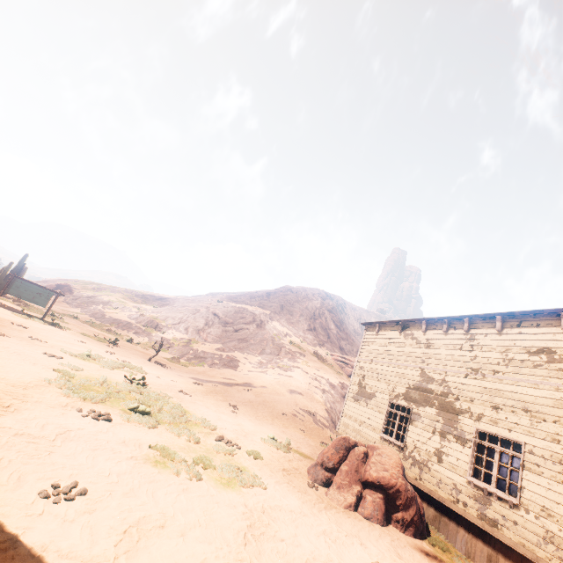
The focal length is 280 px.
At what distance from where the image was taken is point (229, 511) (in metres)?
5.35

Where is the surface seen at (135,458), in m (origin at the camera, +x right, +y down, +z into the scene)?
(-3.08, 3.75, 5.95)

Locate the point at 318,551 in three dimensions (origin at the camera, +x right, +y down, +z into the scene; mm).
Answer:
(699, 5040, 5262)

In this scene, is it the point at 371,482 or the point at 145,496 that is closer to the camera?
the point at 145,496

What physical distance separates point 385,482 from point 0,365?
37.8ft

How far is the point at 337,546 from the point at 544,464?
18.7 ft

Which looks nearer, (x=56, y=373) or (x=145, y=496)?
(x=145, y=496)

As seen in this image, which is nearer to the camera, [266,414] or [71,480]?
[71,480]

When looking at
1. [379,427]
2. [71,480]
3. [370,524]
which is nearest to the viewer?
[71,480]

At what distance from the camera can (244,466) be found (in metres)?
7.88

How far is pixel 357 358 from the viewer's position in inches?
634

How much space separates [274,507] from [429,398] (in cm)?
744

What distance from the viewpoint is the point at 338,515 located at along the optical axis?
7.12m

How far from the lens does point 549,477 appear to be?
6.90m

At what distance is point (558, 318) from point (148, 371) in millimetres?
18233

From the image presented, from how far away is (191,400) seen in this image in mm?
13359

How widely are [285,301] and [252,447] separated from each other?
46.9 meters

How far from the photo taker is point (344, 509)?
7.71 meters

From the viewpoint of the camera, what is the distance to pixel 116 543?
3.60 m

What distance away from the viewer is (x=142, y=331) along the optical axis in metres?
34.3

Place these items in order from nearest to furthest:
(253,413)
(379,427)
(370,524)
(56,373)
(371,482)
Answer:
(370,524)
(371,482)
(56,373)
(379,427)
(253,413)

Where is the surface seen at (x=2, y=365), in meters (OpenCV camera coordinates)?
(-7.95, 2.39, 8.02)

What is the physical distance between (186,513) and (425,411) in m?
9.31
